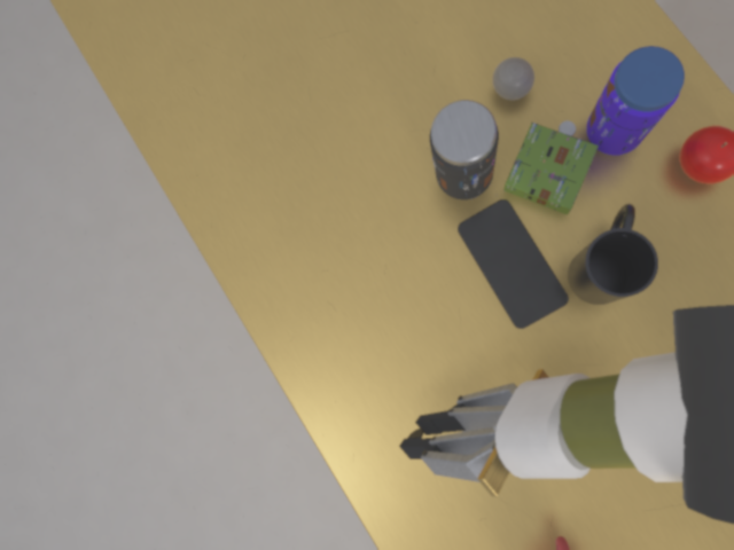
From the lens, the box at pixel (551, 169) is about 69.8 cm away.
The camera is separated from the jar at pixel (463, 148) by 59.5 cm.
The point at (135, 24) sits 83.9 cm from the camera.
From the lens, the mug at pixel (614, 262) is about 70.1 cm away.
